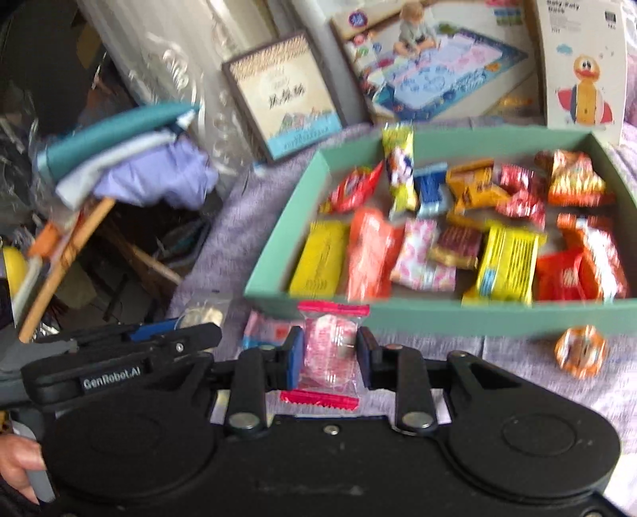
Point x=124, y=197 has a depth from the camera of 35.7 cm.
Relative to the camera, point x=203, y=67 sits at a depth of 42.3 cm.
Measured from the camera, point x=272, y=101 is 47.3 cm away.
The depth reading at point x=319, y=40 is 40.4 cm.
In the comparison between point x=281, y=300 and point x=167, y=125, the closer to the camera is point x=281, y=300.
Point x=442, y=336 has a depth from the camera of 22.9 cm.
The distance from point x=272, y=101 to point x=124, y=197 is 30.3 cm.
